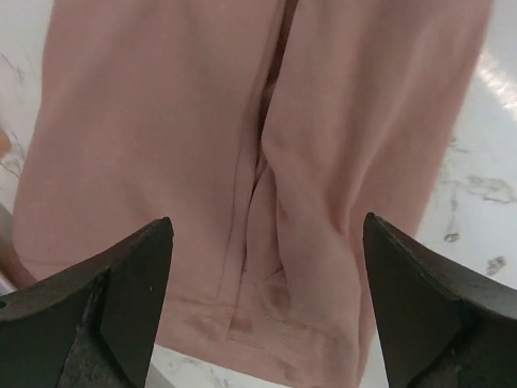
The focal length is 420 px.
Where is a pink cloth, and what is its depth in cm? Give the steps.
Location: (169, 14)
Opposite edges: (42, 88), (439, 166)
Span in the image = sqrt((439 - 42)^2 + (166 - 88)^2) = 405 px
Physical span ≈ 20.3 cm
Distance = focal length * physical span / span in the image = 420 * 20.3 / 405 = 21.1 cm
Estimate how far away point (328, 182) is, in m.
0.191
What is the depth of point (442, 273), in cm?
9.3
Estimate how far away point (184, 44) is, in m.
0.197
